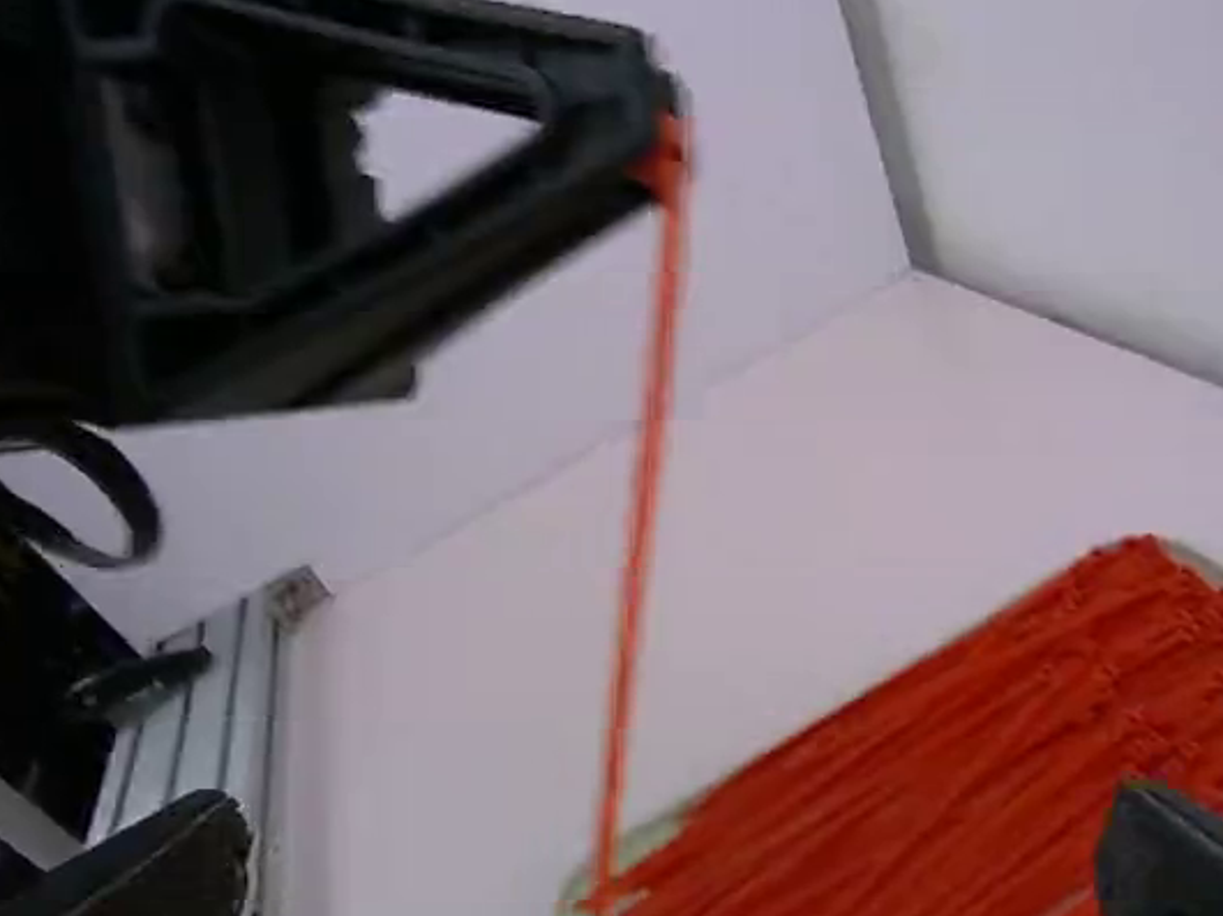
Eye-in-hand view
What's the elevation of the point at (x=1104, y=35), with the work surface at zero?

~8.0 inches

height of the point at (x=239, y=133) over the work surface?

~14.6 inches

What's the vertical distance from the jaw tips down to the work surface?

~11.7 inches

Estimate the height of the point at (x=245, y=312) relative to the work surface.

~13.9 inches

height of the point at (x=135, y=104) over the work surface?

~14.9 inches

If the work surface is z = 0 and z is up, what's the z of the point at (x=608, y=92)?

~14.1 inches

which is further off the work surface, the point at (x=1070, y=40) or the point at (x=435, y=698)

the point at (x=1070, y=40)

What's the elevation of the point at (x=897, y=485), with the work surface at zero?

~0.0 inches

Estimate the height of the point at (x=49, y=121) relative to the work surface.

~15.0 inches

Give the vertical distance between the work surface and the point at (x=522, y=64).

~14.3 inches

